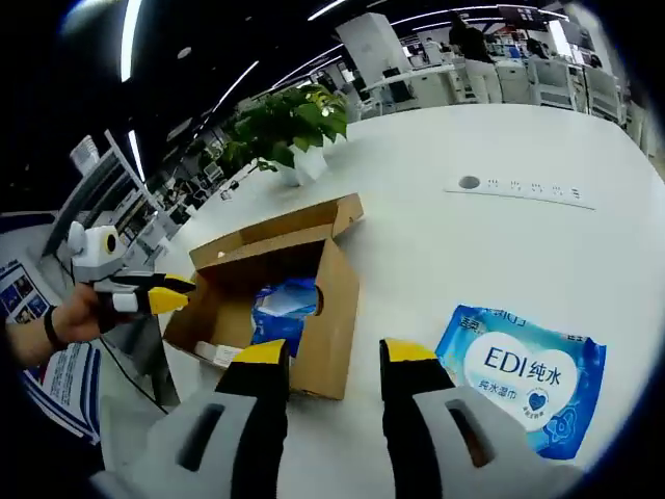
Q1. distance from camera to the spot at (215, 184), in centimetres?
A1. About 481.4 centimetres from the camera.

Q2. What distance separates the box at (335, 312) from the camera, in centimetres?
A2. Roughly 20.8 centimetres from the viewpoint.

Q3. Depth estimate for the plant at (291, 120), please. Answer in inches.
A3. It's 18.7 inches away.

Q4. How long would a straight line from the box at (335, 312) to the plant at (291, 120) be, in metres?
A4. 0.475 metres or so.

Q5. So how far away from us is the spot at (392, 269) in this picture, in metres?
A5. Somewhere near 0.280 metres.

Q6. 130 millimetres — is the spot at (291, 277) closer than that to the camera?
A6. No.

